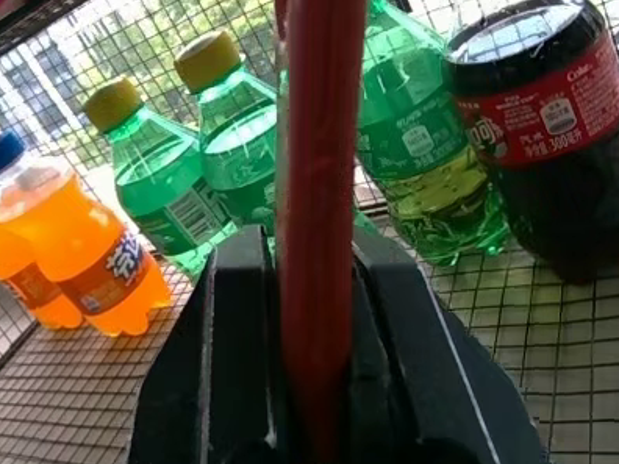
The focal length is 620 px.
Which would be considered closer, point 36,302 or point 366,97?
point 366,97

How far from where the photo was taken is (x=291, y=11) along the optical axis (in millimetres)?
56

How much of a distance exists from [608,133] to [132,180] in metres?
0.22

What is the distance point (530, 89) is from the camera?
0.23 meters

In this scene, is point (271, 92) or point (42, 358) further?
point (42, 358)

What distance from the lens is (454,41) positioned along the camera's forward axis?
252mm

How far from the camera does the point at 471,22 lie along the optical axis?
244 millimetres

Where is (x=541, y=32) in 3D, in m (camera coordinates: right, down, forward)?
(0.084, -0.073, 0.230)

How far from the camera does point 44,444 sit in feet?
1.21

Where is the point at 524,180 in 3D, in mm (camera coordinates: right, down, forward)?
(85, -21, 258)

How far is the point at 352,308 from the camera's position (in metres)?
0.07

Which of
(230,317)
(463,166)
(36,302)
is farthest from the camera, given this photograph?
(36,302)

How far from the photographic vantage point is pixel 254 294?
0.231 feet

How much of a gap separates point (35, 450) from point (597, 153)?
346 millimetres

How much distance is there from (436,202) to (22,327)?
0.39 m

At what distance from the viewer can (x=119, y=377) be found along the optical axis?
1.296 ft

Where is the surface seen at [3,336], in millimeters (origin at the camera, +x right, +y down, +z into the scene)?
(-270, 94, 525)

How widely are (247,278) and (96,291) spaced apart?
0.35 meters

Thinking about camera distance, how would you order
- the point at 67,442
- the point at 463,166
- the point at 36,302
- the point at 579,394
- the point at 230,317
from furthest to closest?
the point at 36,302 > the point at 67,442 > the point at 463,166 > the point at 579,394 > the point at 230,317

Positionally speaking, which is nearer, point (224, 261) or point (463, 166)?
point (224, 261)

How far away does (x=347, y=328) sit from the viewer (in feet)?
0.21

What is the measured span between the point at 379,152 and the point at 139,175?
0.13 metres
